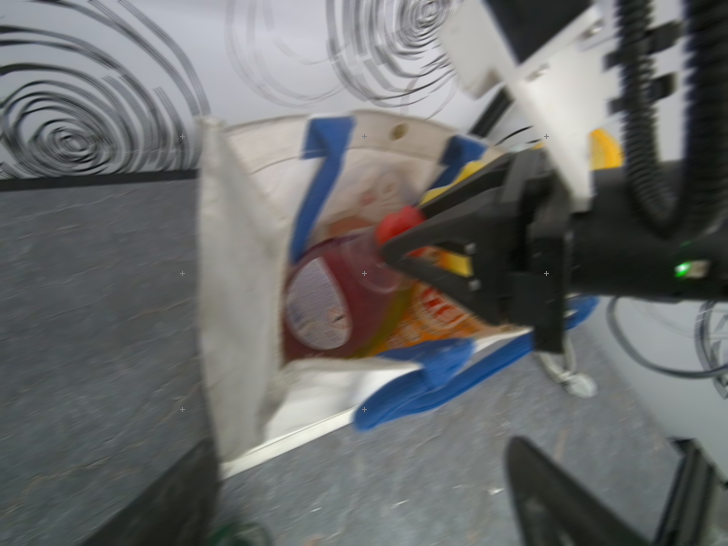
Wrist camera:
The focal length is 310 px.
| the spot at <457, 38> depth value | 12 centimetres |
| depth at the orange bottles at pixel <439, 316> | 27 centimetres |
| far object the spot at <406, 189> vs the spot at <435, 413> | the spot at <435, 413> |
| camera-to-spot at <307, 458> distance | 31 centimetres |
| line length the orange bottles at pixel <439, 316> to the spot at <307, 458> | 19 centimetres |
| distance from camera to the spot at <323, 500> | 30 centimetres |
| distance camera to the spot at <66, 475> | 24 centimetres |
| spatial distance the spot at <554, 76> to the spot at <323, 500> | 35 centimetres |
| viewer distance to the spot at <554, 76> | 12 centimetres |
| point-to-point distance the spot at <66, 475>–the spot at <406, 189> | 36 centimetres |
